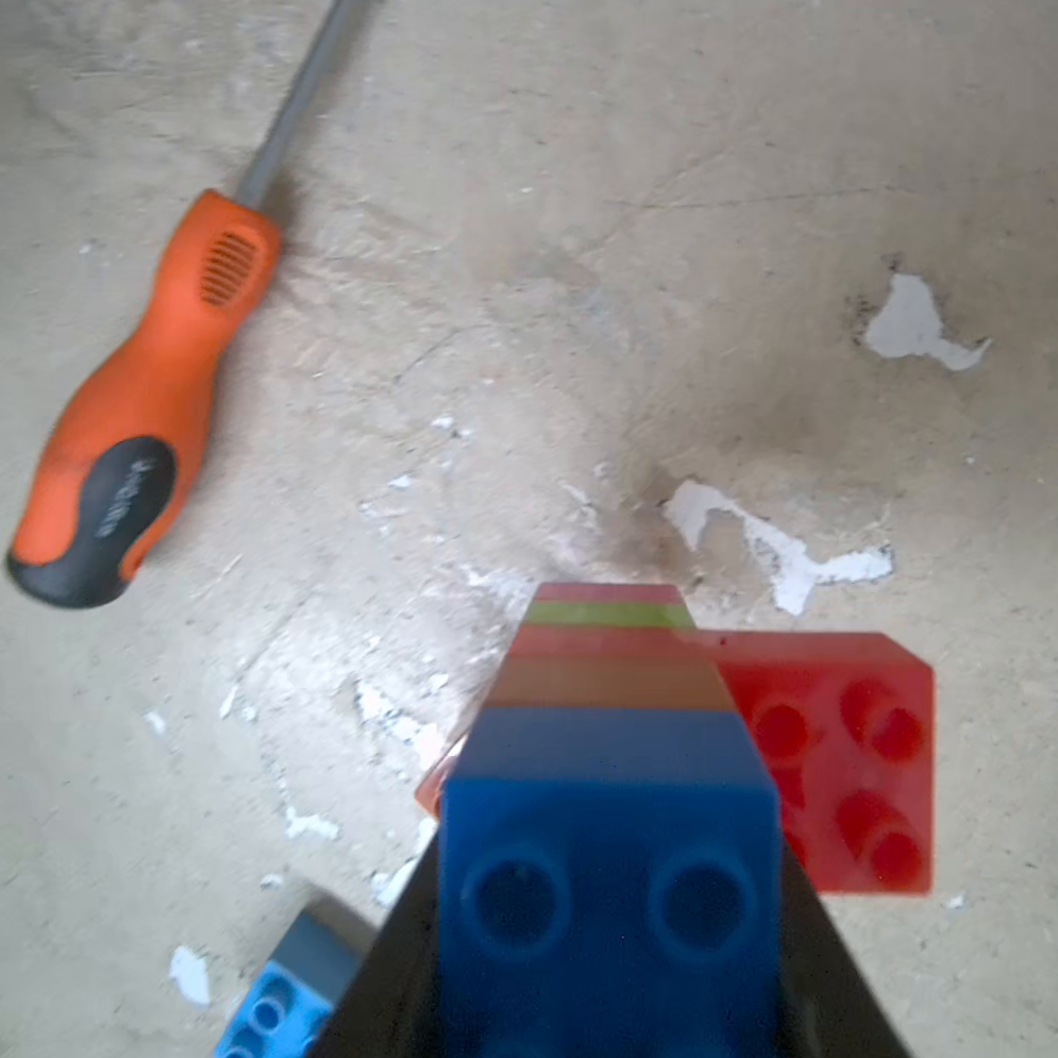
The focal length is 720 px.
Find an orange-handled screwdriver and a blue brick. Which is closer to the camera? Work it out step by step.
Orange-handled screwdriver: at (122, 456), depth ≈ 17.7 cm
Blue brick: at (590, 802), depth ≈ 6.5 cm
Compare the depths: 6.5 < 17.7
Closer to the camera: blue brick
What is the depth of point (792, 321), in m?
0.19
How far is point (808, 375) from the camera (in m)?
0.19
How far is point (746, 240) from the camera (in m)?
0.19
